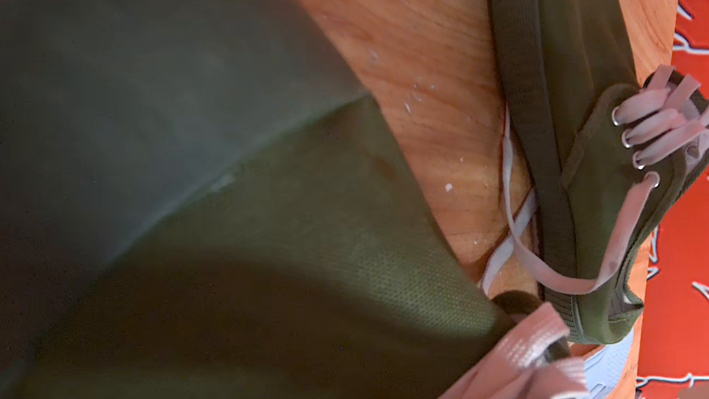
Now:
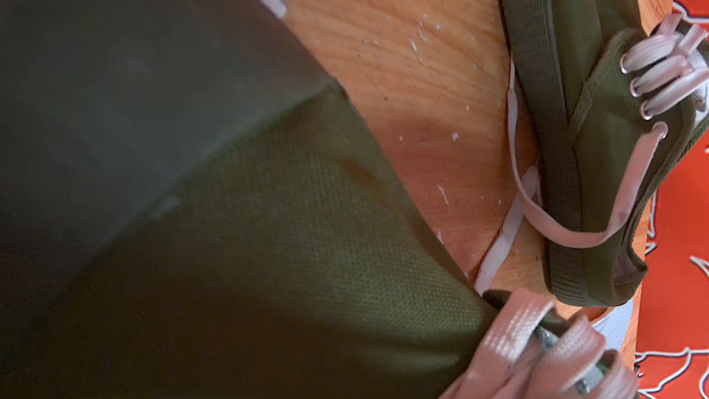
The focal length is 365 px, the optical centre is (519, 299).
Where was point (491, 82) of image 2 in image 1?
[486, 132]
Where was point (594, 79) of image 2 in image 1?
[587, 130]
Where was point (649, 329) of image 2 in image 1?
[651, 354]
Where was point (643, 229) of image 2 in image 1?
[644, 255]
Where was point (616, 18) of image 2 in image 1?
[609, 71]
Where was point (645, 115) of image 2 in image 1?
[638, 165]
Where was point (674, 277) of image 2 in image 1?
[677, 302]
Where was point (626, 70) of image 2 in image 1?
[618, 122]
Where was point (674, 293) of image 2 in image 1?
[676, 318]
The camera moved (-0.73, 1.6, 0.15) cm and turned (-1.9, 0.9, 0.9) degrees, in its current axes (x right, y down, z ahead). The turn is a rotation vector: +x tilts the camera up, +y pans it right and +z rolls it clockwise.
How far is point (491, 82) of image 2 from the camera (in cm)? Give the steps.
Match in image 1: (486, 132)
Lens distortion: small, but non-square pixels can throw off triangulation
Estimated depth ≈ 18.8 cm
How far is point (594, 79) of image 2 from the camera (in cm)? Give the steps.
Match in image 1: (587, 130)
Lens distortion: small, but non-square pixels can throw off triangulation
Estimated depth ≈ 17.7 cm
